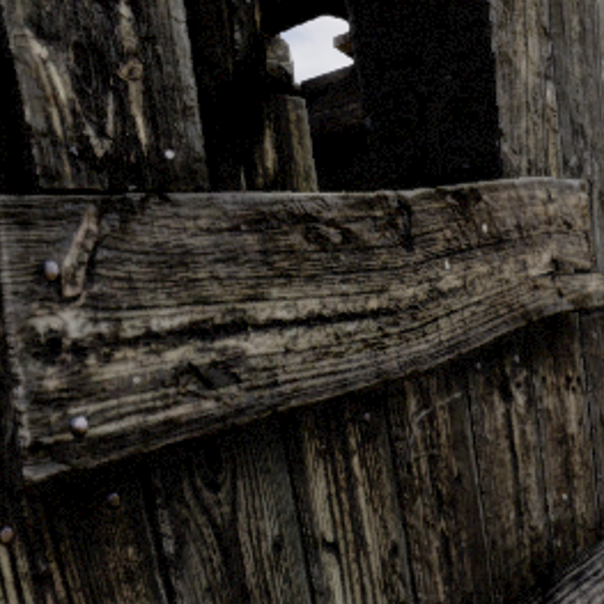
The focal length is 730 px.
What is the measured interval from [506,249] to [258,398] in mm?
672

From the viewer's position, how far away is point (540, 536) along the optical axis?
157 centimetres

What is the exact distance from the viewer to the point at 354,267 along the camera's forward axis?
1.18 meters

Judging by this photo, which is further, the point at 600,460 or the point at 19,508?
the point at 600,460

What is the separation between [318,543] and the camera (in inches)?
46.1

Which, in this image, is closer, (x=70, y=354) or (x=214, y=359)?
(x=70, y=354)

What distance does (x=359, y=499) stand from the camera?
124 cm

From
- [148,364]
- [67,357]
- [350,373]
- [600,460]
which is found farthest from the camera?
[600,460]

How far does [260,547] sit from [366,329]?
376 mm

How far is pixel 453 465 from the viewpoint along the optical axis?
4.62 ft

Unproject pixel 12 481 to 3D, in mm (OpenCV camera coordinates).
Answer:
(-310, 203, 859)

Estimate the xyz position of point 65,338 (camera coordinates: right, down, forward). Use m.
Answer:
(-0.25, 0.05, 0.88)

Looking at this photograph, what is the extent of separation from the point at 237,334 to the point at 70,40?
1.25 feet

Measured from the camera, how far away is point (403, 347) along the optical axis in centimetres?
123

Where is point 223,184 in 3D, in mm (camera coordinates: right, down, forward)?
(-327, -507, 3661)

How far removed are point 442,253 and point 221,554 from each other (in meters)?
0.64

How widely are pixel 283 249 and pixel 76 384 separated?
1.15ft

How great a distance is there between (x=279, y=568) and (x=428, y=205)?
2.19 feet

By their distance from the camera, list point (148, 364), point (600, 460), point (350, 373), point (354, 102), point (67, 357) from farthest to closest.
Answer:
point (354, 102), point (600, 460), point (350, 373), point (148, 364), point (67, 357)

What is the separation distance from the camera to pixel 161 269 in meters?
0.96

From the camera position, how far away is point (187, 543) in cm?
103

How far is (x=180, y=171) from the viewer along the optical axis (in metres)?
1.05

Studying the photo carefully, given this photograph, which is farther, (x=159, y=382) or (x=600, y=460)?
(x=600, y=460)
